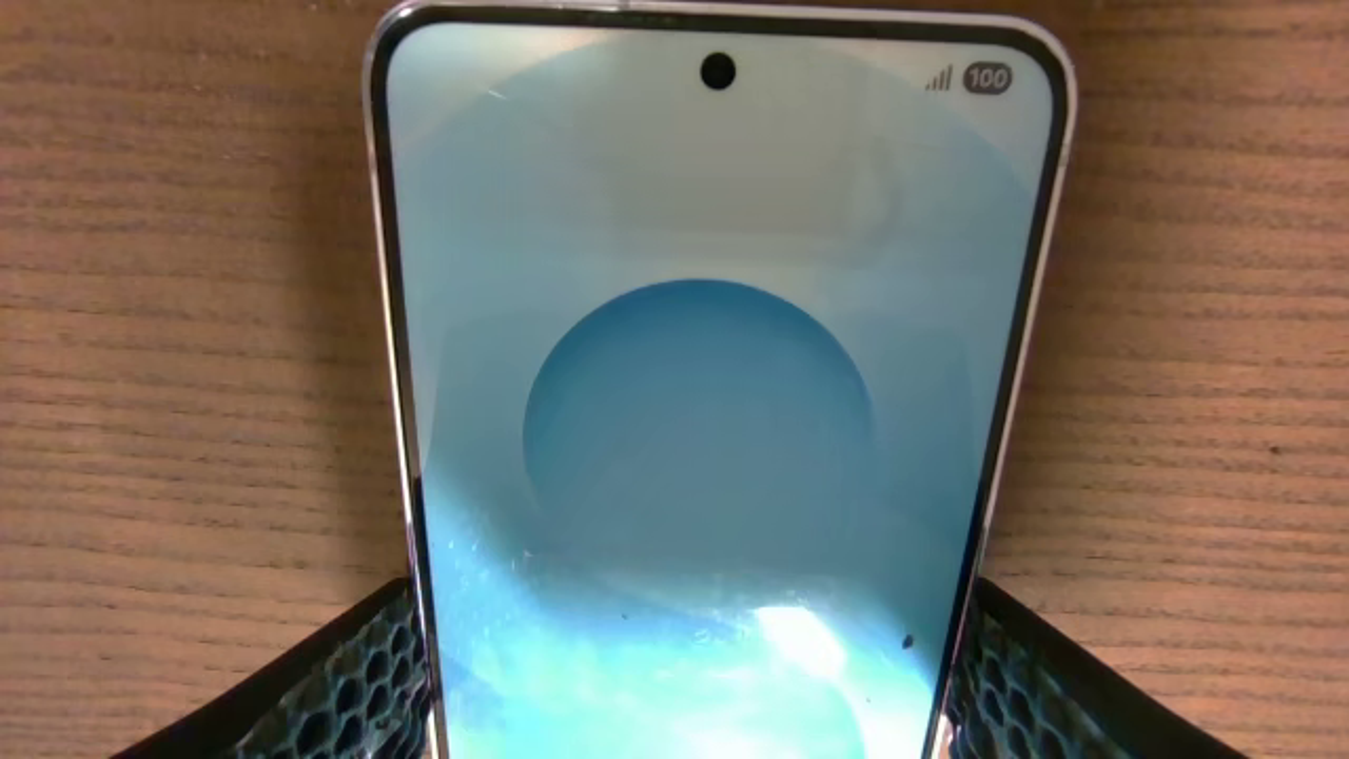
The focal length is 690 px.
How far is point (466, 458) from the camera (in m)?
0.078
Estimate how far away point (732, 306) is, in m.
0.072
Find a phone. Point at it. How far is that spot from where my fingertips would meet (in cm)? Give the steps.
Where the fingertips would meet: at (674, 623), depth ~ 9.5 cm
Phone: at (713, 197), depth ~ 6.9 cm
Ahead = object depth - fingertip depth = 6.9 - 9.5 = -2.6 cm
Right of the fingertips ~ 0.4 cm
Down from the fingertips ~ -5.2 cm
Total distance = sqrt(ahead**2 + right**2 + down**2) = sqrt((-2.6)**2 + 0.4**2 + (-5.2)**2) = 5.8 cm
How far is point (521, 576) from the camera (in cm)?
8.3
